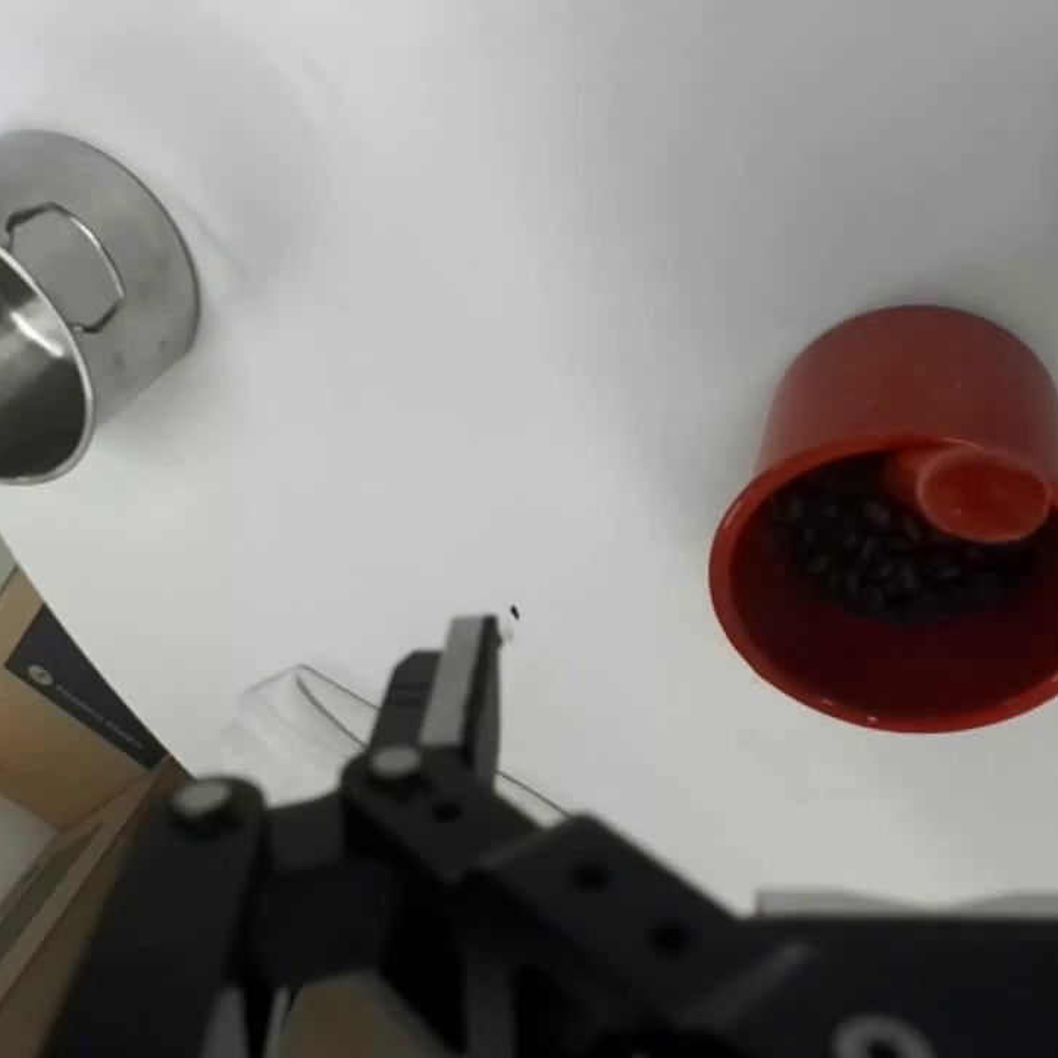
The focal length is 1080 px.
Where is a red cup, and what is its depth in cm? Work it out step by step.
Pixel: (916, 369)
Edges: (851, 722), (1016, 338)
Size in the image = √((1016 − 851)² + (722 − 338)²) = 418 px
Physical size ≈ 11.1 cm
Depth = focal length × physical size ÷ size in the image = 1080 × 11.1 ÷ 418 = 28.7 cm
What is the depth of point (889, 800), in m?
0.428
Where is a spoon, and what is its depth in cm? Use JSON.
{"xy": [980, 495], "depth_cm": 25.3}
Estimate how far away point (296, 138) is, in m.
0.320
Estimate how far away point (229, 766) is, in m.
0.520
